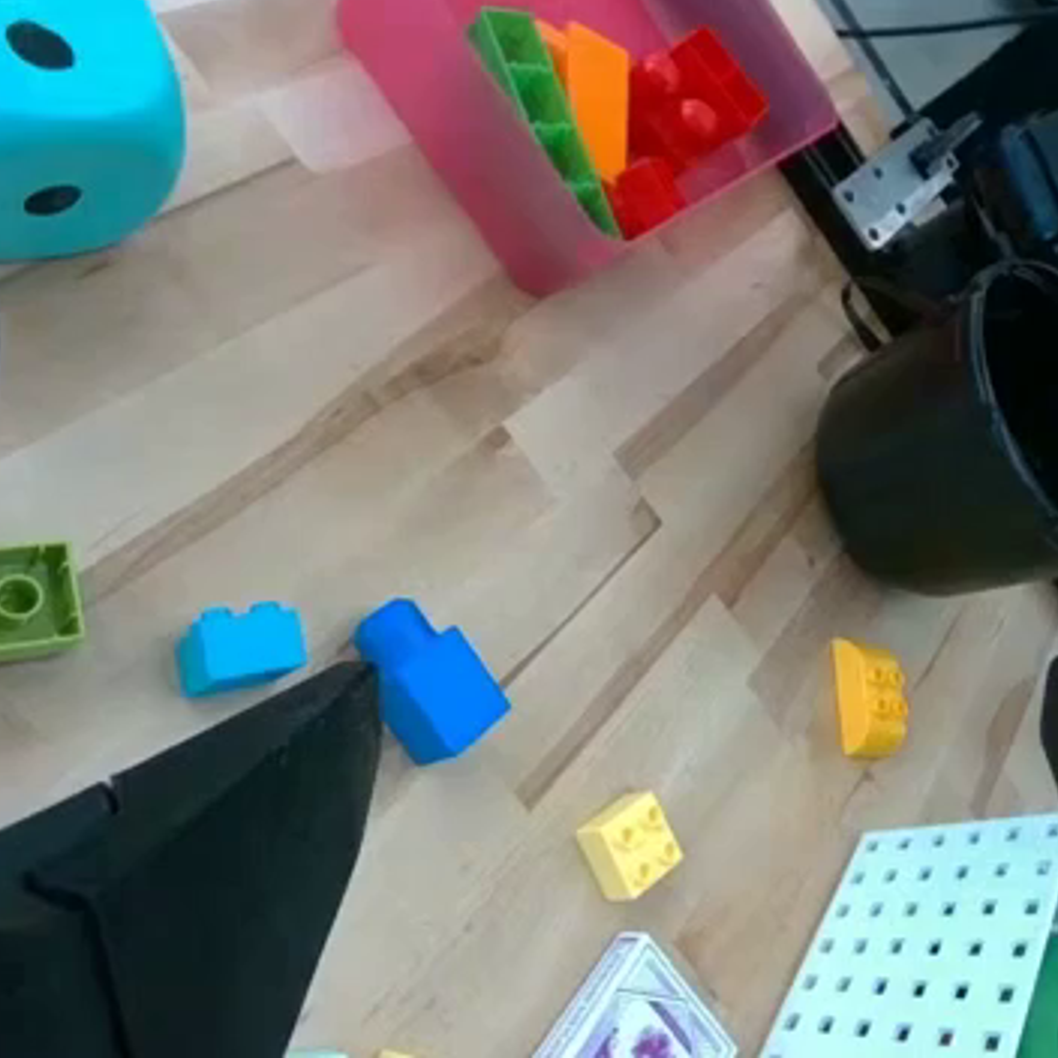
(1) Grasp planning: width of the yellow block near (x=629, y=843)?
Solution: Somewhere near 4 centimetres.
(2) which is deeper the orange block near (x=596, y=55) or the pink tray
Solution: The more distant is the orange block.
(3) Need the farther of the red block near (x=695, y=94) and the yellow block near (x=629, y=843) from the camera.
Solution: The red block is the farther one.
